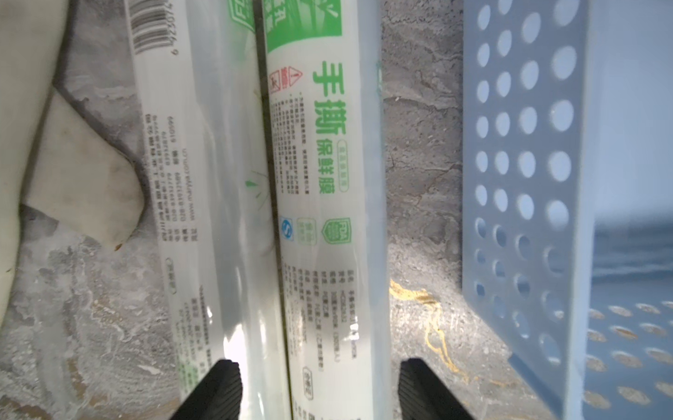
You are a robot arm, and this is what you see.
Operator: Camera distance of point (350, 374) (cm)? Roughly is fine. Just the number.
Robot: 13
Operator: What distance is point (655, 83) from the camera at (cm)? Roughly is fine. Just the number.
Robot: 17
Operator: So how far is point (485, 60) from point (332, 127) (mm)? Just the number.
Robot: 78
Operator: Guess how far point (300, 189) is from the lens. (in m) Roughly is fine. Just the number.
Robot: 0.12
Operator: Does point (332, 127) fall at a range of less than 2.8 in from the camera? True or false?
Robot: False.
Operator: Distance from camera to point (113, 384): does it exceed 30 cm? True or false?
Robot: False.
